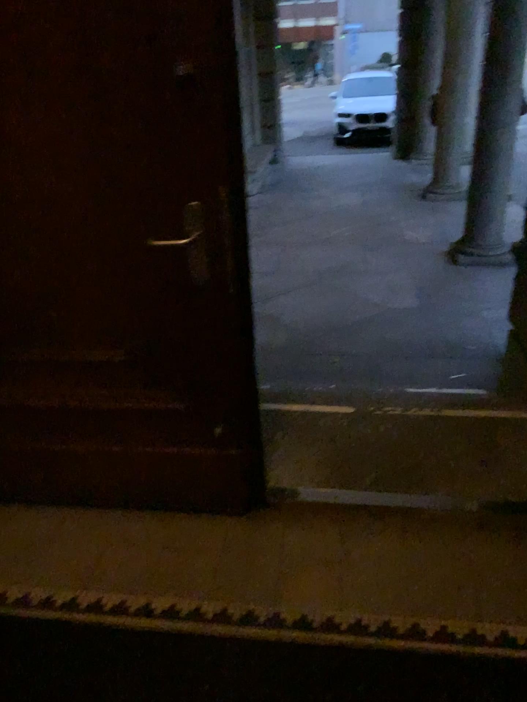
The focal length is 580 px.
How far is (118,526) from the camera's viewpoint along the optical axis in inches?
81.9

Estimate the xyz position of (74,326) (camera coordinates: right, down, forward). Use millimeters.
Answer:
(-601, -54, 1856)

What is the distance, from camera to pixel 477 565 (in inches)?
72.6

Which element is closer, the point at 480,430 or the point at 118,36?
the point at 118,36

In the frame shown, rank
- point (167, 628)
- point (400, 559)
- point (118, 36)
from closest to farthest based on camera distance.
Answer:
point (118, 36), point (167, 628), point (400, 559)

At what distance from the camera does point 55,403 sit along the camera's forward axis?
6.53 feet

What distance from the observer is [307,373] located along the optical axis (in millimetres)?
4520

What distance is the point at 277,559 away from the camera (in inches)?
75.4

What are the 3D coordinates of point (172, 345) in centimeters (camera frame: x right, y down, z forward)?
(-28, 1, 183)

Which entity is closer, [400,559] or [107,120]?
[107,120]

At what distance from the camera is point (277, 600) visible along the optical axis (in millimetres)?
1767

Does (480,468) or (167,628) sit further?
(480,468)

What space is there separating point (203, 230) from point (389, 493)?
3.82ft

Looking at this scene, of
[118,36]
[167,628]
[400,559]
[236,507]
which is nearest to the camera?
[118,36]

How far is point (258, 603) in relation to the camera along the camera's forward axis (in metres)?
1.76

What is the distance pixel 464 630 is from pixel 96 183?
5.34 feet

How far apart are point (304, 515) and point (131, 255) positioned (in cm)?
109

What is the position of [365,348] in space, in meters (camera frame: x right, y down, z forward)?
(0.84, 0.04, 4.78)

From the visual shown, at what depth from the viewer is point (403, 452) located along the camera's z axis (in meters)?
2.32

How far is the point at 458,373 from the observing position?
4.39 m

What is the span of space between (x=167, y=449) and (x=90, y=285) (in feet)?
2.03

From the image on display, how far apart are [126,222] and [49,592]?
118 cm

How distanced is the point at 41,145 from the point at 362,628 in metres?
1.63
